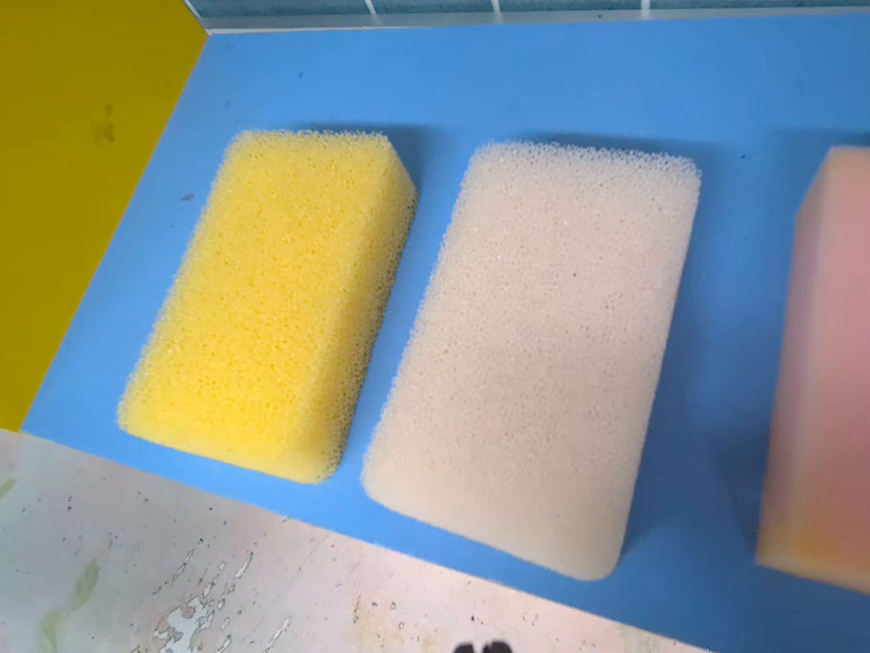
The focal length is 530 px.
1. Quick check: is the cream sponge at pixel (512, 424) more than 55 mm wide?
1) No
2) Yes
2
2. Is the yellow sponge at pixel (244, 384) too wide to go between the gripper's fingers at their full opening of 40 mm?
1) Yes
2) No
1
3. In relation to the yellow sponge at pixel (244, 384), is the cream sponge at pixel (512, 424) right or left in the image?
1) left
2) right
2
